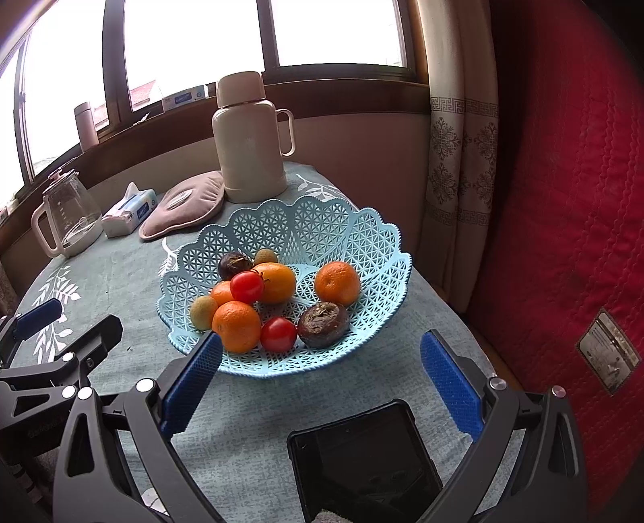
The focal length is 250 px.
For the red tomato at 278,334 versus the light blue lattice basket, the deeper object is the light blue lattice basket.
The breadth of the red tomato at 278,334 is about 2.8 centimetres.
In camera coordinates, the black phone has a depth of 10.0 centimetres.
